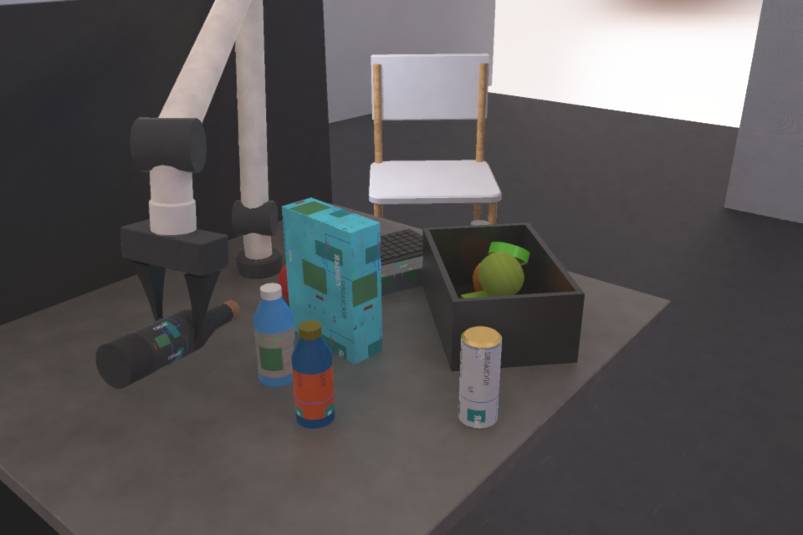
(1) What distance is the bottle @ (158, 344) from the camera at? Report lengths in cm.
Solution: 94
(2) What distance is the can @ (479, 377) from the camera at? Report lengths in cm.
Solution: 95
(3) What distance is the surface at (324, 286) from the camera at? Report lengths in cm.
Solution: 114
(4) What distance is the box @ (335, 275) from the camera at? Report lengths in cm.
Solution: 111
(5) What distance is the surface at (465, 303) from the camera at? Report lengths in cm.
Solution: 108
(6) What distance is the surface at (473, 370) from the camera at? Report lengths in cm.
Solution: 95
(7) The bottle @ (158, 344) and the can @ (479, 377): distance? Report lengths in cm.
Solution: 42
